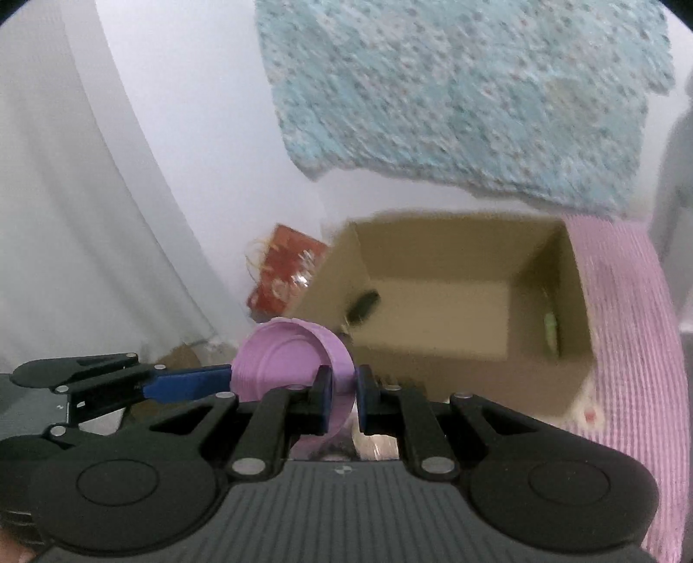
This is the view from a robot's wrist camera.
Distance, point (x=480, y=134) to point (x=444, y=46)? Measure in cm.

28.8

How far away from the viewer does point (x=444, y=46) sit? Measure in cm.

67.0

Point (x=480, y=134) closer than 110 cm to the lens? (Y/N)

Y

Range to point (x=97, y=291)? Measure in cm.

88.2

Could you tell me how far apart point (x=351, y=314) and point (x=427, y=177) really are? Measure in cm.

76.1

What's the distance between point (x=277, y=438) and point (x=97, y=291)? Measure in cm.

116.5

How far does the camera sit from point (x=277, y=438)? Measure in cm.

6.7

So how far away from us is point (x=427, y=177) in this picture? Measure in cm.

102.4

